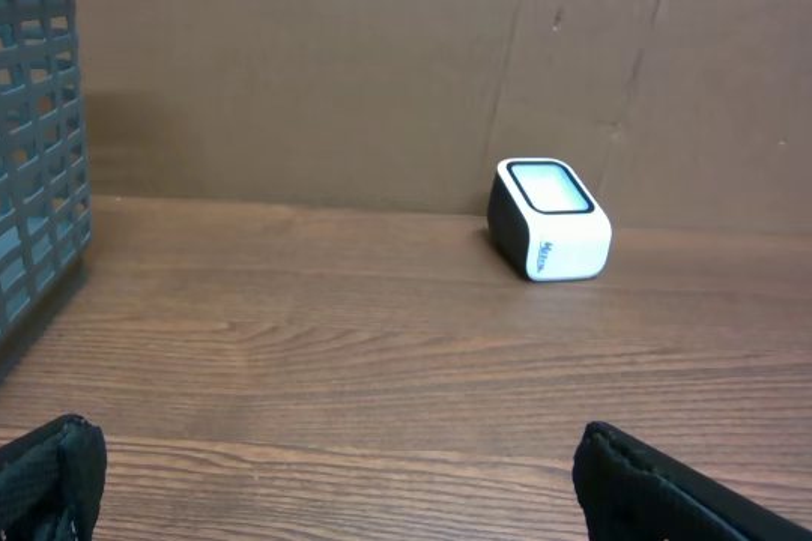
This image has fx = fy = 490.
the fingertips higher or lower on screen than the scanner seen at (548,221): lower
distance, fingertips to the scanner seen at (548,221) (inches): 17.0
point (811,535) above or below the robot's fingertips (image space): below
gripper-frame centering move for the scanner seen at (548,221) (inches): 8.1 to the right, 3.6 down
